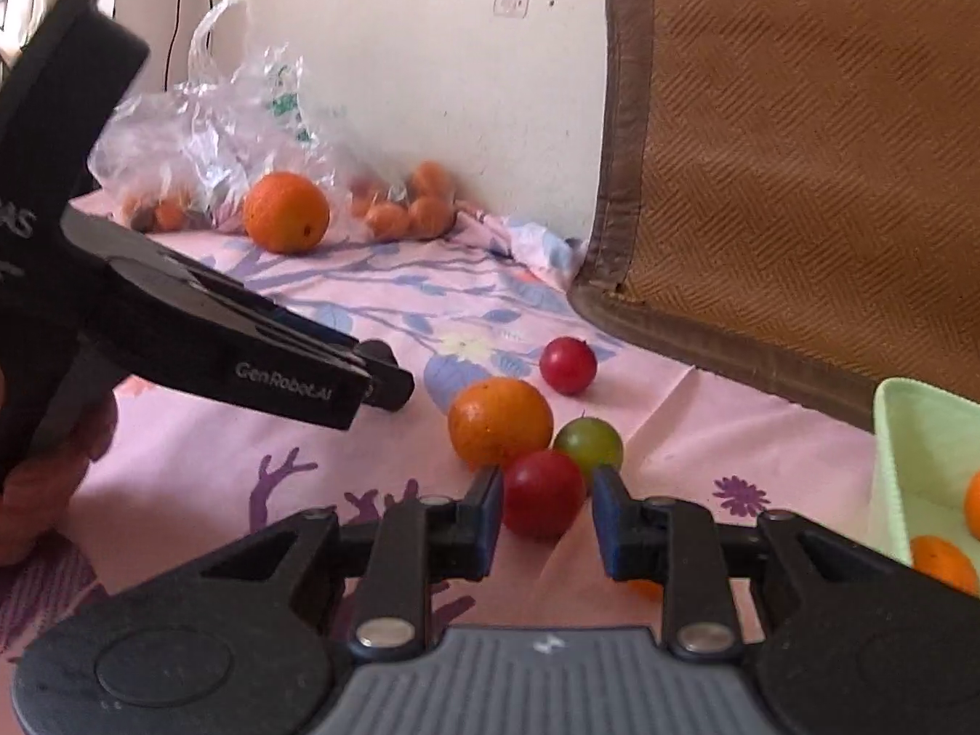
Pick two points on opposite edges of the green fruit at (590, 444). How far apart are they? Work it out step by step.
Actual size ≈ 2.3 cm
Endpoints: (568, 422), (612, 467)
Size in pixels = √((612 − 568)² + (467 − 422)²) = 63 px
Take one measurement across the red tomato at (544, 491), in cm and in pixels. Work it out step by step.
Actual size ≈ 3.0 cm
Endpoints: (543, 540), (546, 449)
Size in pixels = √((546 − 543)² + (540 − 449)²) = 91 px
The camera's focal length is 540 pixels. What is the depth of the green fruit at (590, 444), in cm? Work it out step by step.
Distance = focal length × actual size ÷ size in pixels = 540 × 2.3 ÷ 63 = 19.7 cm
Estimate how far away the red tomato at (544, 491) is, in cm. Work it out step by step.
Distance = focal length × actual size ÷ size in pixels = 540 × 3.0 ÷ 91 = 17.8 cm
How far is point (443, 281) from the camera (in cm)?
37.4
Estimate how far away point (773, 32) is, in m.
0.30
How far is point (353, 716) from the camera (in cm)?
4.2
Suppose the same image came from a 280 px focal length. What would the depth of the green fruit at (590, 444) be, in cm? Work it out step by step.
Distance = focal length × actual size ÷ size in pixels = 280 × 2.3 ÷ 63 = 10.2 cm
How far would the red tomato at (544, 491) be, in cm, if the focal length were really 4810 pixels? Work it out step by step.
Distance = focal length × actual size ÷ size in pixels = 4810 × 3.0 ÷ 91 = 158.6 cm
